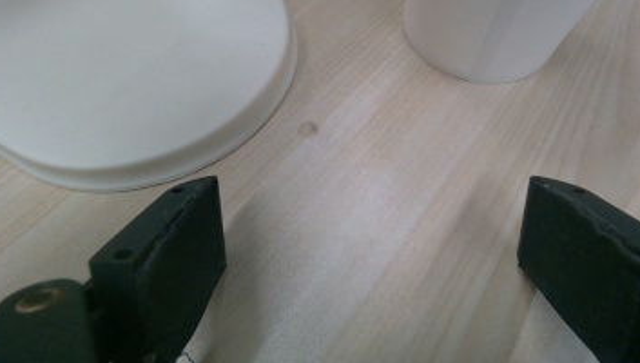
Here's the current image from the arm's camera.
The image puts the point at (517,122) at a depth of 0.122 metres.
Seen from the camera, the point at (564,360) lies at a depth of 0.091 metres.
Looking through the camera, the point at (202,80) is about 0.122 metres away.
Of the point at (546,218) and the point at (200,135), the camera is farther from the point at (200,135).
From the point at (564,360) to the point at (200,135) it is 0.110 metres.
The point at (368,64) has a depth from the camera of 0.135 metres.
